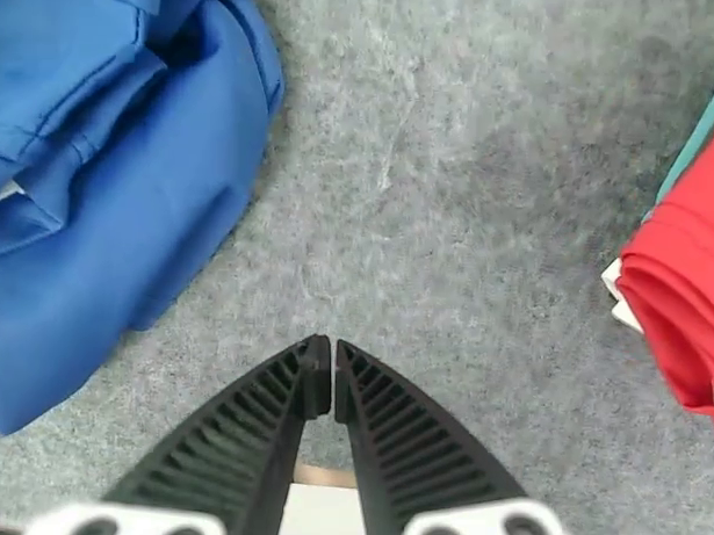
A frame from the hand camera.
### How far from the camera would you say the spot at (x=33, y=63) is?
about 14.4 cm

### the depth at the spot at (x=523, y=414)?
about 22.9 cm

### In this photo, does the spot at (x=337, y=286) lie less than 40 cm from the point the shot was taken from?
yes

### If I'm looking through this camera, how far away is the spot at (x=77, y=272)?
about 16.0 cm

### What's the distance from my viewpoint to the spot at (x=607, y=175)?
about 20.8 cm

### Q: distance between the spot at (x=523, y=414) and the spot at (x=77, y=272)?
about 18.3 cm

